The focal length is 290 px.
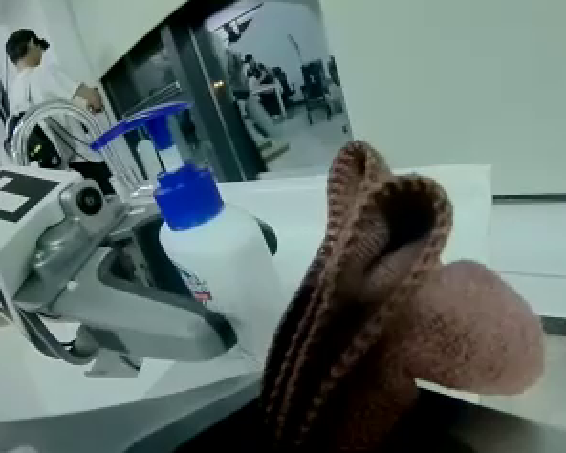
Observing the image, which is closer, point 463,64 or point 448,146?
point 463,64

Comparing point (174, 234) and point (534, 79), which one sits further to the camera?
point (534, 79)

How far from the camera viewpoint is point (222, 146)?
5.045ft

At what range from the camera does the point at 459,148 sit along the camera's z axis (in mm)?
816

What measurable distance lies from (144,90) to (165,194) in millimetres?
1947

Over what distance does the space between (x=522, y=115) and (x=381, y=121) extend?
17.77 inches

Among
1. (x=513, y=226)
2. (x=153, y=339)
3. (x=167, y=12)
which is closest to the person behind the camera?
(x=153, y=339)

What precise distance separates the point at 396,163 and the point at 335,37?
18.86 inches

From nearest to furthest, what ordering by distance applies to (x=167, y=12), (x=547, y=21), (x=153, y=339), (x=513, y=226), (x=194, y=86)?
1. (x=153, y=339)
2. (x=547, y=21)
3. (x=513, y=226)
4. (x=167, y=12)
5. (x=194, y=86)

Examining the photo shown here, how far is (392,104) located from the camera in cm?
85.3

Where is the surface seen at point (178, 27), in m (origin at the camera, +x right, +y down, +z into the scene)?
(-0.540, -0.991, 1.263)

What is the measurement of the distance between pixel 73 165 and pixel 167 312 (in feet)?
5.351

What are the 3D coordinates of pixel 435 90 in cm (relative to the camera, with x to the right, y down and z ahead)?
(45.7, -42.2, 76.3)

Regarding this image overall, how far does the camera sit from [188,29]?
1296mm

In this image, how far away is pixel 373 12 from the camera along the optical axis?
72.6cm

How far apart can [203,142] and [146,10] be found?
0.747 m

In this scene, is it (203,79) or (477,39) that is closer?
(477,39)

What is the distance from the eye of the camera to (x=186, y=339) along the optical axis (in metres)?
0.121

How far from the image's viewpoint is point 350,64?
2.799ft

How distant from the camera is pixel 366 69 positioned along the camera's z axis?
83.8 centimetres

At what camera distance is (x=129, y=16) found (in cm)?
127.4

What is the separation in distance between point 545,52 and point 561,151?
30.7 centimetres

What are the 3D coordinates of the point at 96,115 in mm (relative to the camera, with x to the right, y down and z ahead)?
(-1163, -681, 1594)
